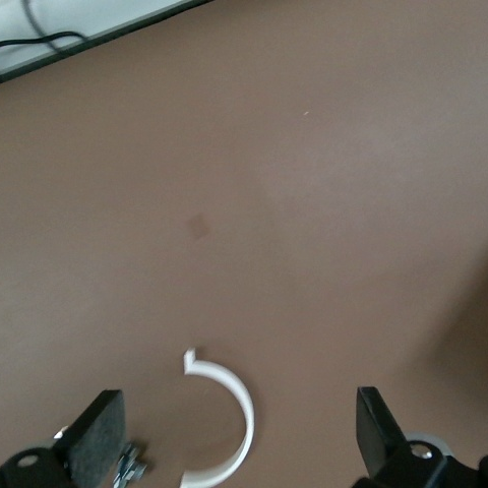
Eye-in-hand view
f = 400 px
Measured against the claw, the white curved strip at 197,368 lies left.
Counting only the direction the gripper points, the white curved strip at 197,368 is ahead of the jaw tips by 13.6 inches.
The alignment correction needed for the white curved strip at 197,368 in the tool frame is 3.2 inches to the left and 5.0 inches down.
